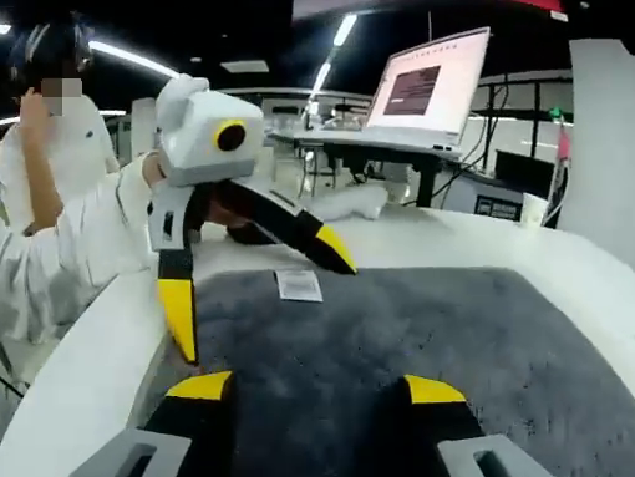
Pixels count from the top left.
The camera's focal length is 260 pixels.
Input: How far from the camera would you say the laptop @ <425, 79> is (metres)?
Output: 0.421
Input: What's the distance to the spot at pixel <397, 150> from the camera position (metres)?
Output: 0.350
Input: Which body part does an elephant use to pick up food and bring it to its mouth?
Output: An elephant uses its trunk to pick up food and bring it to its mouth.
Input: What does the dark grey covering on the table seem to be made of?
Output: Soft, fuzzy fabric
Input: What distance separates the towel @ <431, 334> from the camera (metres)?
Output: 0.156
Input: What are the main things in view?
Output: There are grippers with yellow tips, a dark grey cloth on a white table, a small white packet or card, a screen, a cup and people in white tops.
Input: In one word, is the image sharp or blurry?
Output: Blurry
